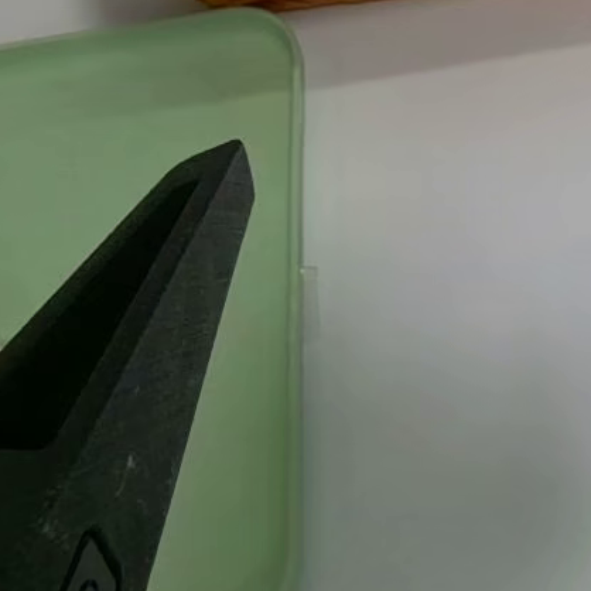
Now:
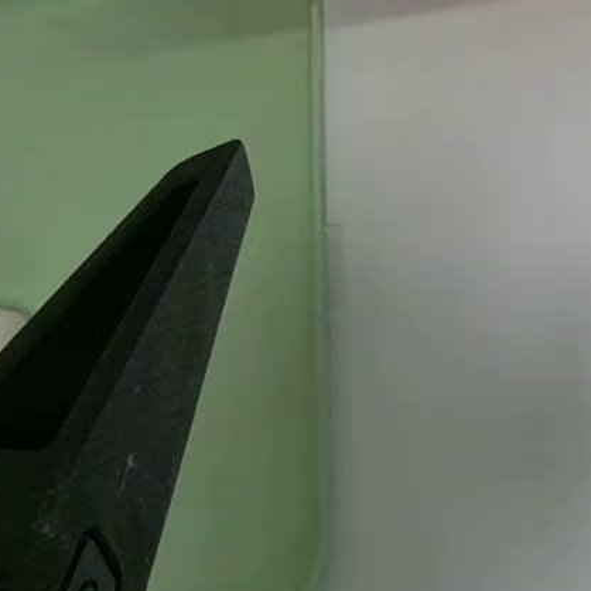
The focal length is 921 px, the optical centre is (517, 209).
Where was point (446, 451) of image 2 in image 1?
[411, 473]
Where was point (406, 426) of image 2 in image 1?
[374, 450]
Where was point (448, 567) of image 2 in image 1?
[412, 581]
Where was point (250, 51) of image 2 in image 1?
[236, 110]
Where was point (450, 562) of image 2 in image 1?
[414, 576]
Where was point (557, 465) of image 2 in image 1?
[515, 484]
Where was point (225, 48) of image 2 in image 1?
[213, 108]
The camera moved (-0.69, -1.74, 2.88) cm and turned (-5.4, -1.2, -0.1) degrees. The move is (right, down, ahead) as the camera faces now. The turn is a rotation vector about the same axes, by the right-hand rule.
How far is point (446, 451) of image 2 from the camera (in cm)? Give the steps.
Same point in image 1: (411, 473)
Lens distortion: small
Corrected for the turn = (411, 473) rotated by (5.4, 1.2, 0.1) degrees = (432, 381)
Disparity in y = 381 - 451 = -70 px
Pixels from centre = 381 - 209 = 172 px
Depth = (focal length * move down - pixels from centre * move ahead) / disparity = (921 * (-1.74) - 172 * 2.88) / (-70) = (-1602.54 - 495.36) / (-70) = -2097.9 / (-70) = 30.0 cm
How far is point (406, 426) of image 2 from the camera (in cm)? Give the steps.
Same point in image 1: (374, 450)
Lens distortion: small
Corrected for the turn = (374, 450) rotated by (5.4, 1.2, 0.1) degrees = (396, 358)
Disparity in y = 358 - 426 = -68 px
Pixels from centre = 358 - 209 = 149 px
Depth = (focal length * move down - pixels from centre * move ahead) / disparity = (921 * (-1.74) - 149 * 2.88) / (-68) = (-1602.54 - 429.12) / (-68) = -2031.66 / (-68) = 29.9 cm
